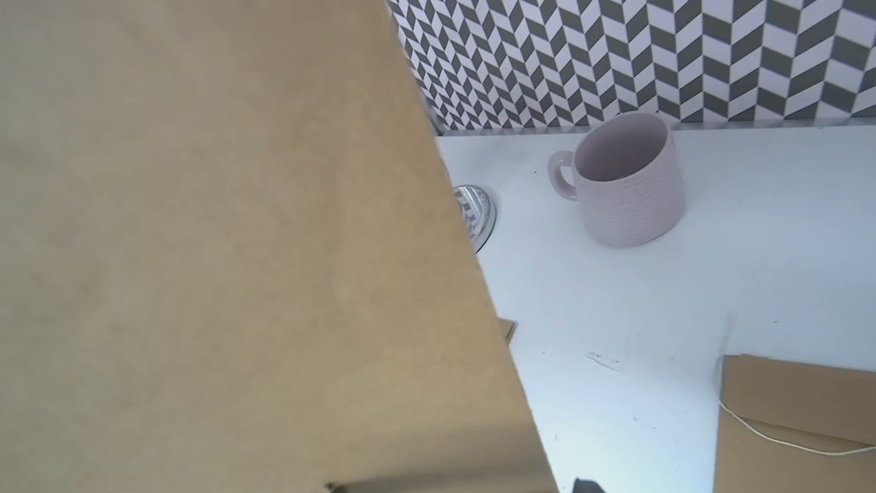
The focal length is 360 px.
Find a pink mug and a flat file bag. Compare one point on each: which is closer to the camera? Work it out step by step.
Pink mug: pixel (629, 182), depth ≈ 32.7 cm
Flat file bag: pixel (815, 486), depth ≈ 22.7 cm
Compare the depths: 22.7 < 32.7
Closer: flat file bag
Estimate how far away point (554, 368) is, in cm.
35.9
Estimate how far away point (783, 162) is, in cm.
34.1
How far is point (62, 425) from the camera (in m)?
0.07
